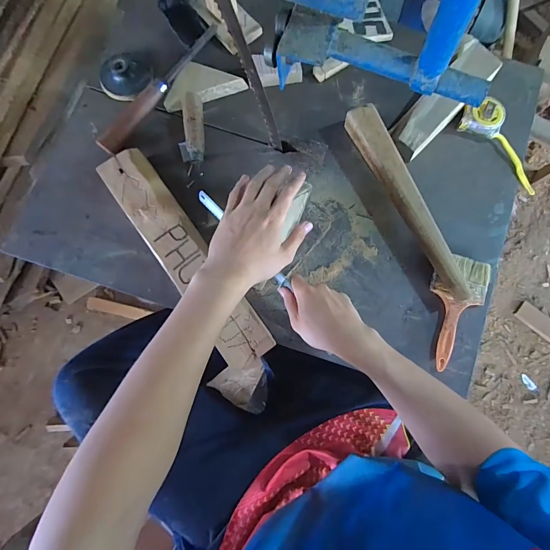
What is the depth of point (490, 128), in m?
0.561
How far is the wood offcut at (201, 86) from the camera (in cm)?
57.0
